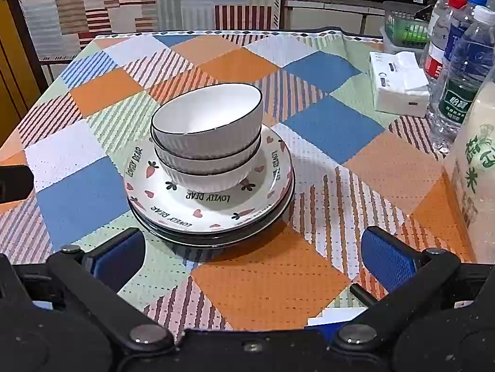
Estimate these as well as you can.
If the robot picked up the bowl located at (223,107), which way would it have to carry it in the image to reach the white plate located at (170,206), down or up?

down

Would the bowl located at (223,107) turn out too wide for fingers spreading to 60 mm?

yes

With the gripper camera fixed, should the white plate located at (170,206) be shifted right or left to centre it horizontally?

right

